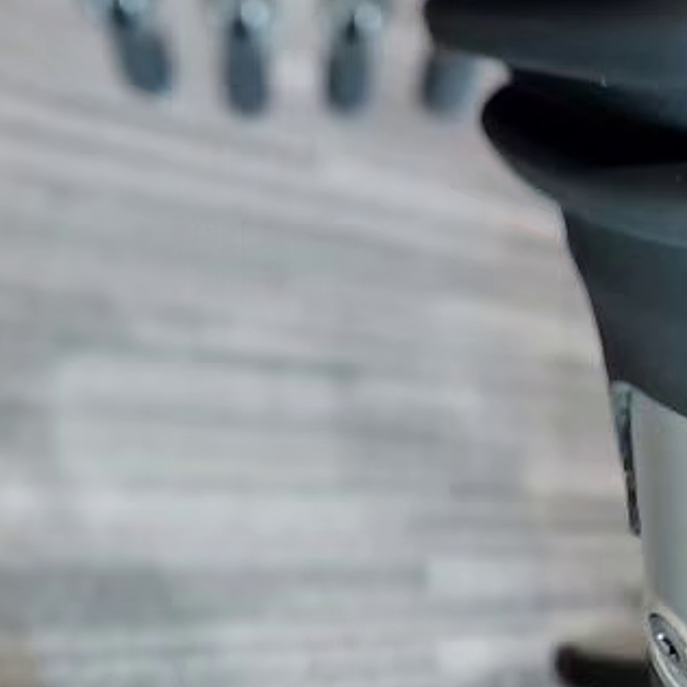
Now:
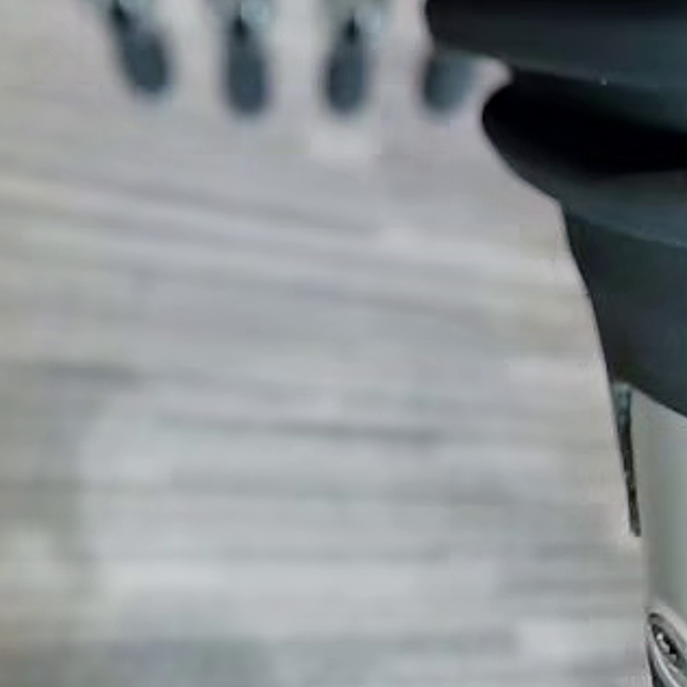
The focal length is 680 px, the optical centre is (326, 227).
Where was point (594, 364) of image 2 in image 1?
[530, 310]
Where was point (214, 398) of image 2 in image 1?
[131, 323]
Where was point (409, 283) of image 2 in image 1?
[349, 219]
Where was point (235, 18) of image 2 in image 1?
on the gripper
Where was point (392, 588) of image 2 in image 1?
[305, 519]
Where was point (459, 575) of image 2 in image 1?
[375, 509]
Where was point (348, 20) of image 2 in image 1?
on the gripper
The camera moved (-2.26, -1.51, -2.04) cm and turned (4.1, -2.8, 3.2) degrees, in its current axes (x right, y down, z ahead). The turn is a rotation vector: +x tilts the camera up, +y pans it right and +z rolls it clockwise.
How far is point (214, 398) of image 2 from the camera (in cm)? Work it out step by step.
Same point in image 1: (131, 323)
Lens distortion: small
Corrected for the turn = (131, 323) rotated by (-4.1, 2.8, -3.2) degrees = (171, 382)
Shift in x = 171 − 214 = -43 px
Pixels from centre = 171 − 326 = -155 px
Depth = (focal length × move right − pixels from centre × move ahead) ÷ shift = (680 × (-2.26) − (-155) × (-2.04)) ÷ (-43) = (-1536.8 − 316.2) ÷ (-43) = -1853 ÷ (-43) = 43.1 cm
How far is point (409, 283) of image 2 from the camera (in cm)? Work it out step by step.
Same point in image 1: (349, 219)
Lens distortion: small
Corrected for the turn = (349, 219) rotated by (-4.1, 2.8, -3.2) degrees = (383, 266)
Shift in x = 383 − 409 = -26 px
Pixels from centre = 383 − 326 = 57 px
Depth = (focal length × move right − pixels from centre × move ahead) ÷ shift = (680 × (-2.26) − 57 × (-2.04)) ÷ (-26) = (-1536.8 − (-116.28)) ÷ (-26) = -1420.52 ÷ (-26) = 54.6 cm
